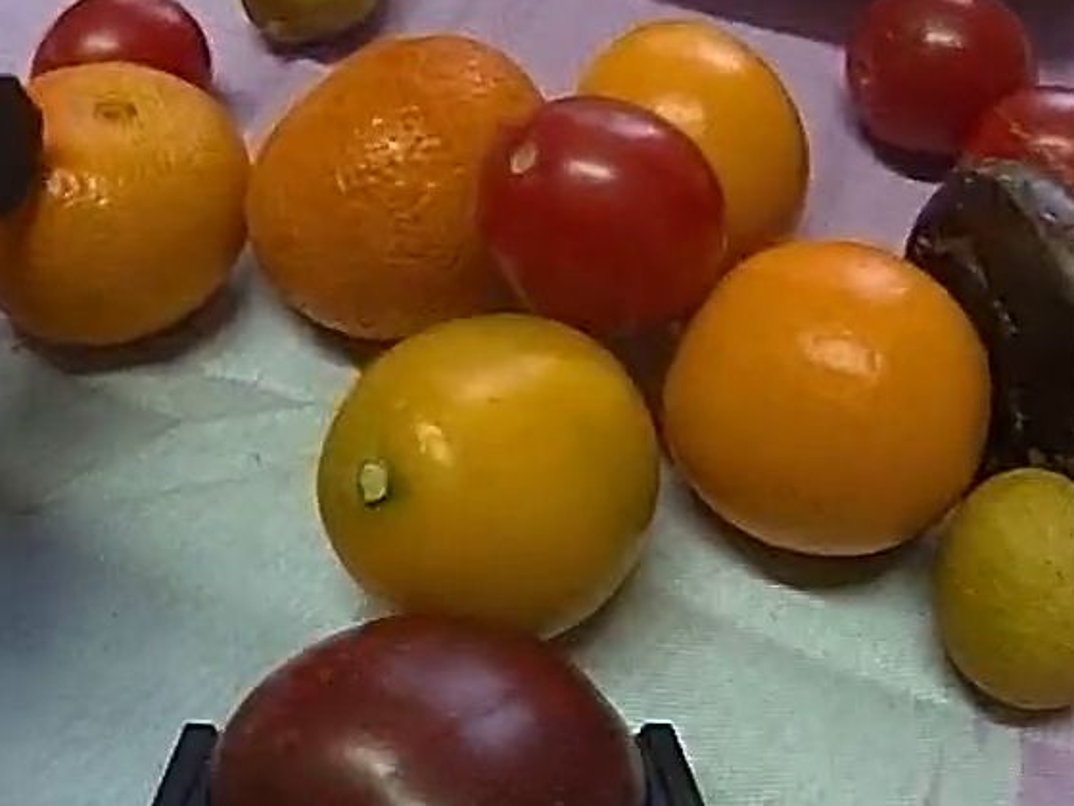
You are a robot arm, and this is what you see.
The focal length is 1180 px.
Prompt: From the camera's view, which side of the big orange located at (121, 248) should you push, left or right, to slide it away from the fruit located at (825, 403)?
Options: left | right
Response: right

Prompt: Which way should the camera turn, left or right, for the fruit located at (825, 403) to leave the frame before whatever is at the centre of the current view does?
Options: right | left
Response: left

